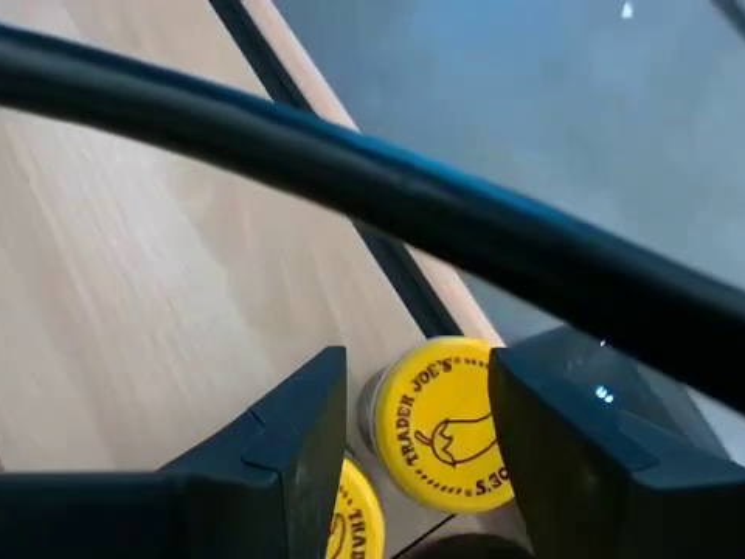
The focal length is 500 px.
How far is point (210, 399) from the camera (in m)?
0.238
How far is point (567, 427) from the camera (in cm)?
7.1
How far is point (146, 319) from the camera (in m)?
0.244
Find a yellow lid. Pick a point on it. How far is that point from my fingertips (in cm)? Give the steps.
Where the fingertips would meet: pixel (420, 367), depth ≈ 10.9 cm
Yellow lid: pixel (435, 429), depth ≈ 14.1 cm
Ahead = object depth - fingertip depth = 14.1 - 10.9 = 3.2 cm
Right of the fingertips ≈ 0.7 cm
Down from the fingertips ≈ 2.3 cm
Straight-line distance = √(ahead² + right² + down²) = √(3.2² + 0.7² + 2.3²) = 4.0 cm
